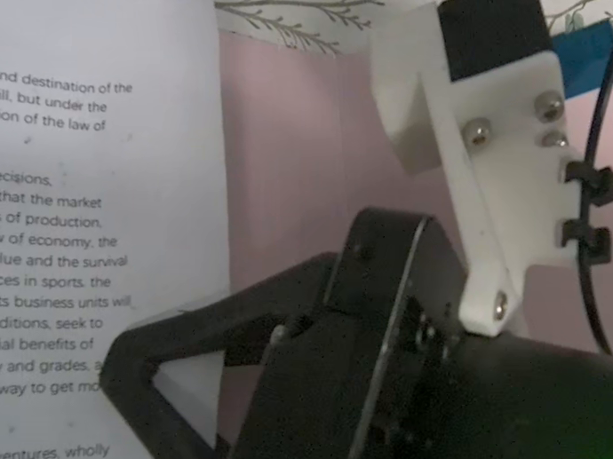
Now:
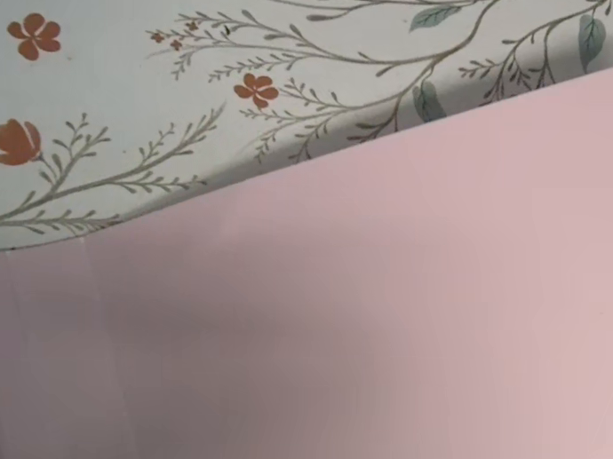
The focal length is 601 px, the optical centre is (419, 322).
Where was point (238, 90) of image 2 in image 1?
out of view
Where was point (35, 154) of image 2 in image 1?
out of view
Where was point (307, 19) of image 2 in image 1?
out of view
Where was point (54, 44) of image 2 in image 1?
out of view
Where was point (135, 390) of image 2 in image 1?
[315, 175]
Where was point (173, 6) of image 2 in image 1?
out of view
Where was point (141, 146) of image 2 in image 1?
out of view
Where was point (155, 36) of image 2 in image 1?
out of view
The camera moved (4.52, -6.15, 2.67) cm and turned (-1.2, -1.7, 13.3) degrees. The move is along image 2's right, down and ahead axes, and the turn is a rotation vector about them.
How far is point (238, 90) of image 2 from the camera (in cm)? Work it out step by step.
Same point in image 1: out of view, so can't triangulate
Depth ≈ 22.3 cm
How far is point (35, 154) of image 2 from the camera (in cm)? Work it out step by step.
Same point in image 1: out of view, so can't triangulate
Depth ≈ 19.5 cm
